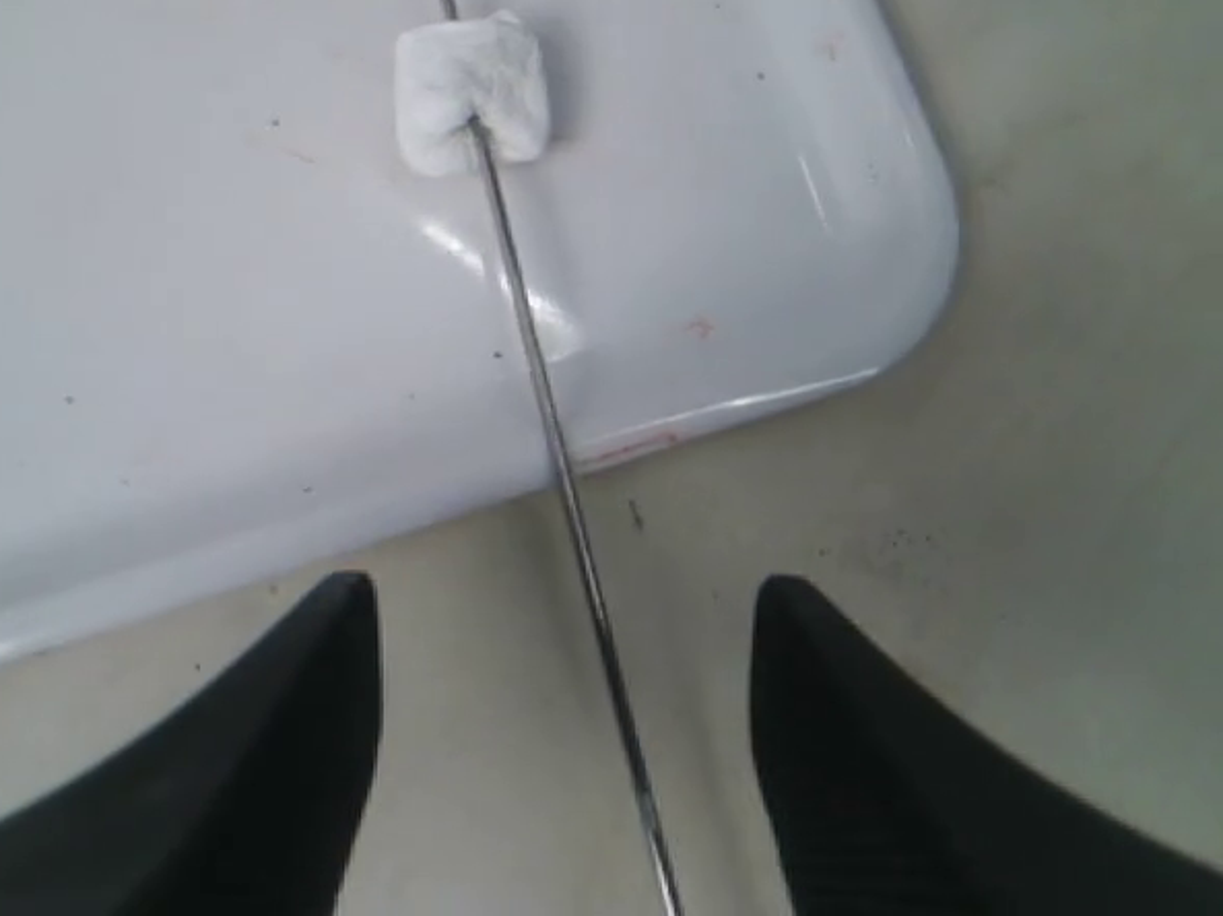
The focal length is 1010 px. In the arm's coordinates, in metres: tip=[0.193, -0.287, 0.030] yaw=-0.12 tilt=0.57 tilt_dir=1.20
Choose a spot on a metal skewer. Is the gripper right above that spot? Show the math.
Metal skewer: pixel (568, 485)
Where the gripper would land: (534, 628)
Error right in the picture ≈ 0.005 m
Error up in the picture ≈ 0.021 m
Picture right, in the arm's axes = (cos(yaw), sin(yaw)) = (cos(-0.12), sin(-0.12)) = (0.993, -0.120)
Picture up, in the arm's axes = (-sin(yaw), cos(yaw)) = (0.120, 0.993)
Move = error right × picture right + error up × picture up = 0.005 × (0.993, -0.120) + 0.021 × (0.120, 0.993) = (0.007, 0.020) m
New position = tip + move = (0.193, -0.287) + (0.007, 0.020) = (0.200, -0.267) m
Length of the move = √(0.007² + 0.020²) = 0.021 m
Lined up (within 0.02 m)? 0.021 ≥ 0.02, so no
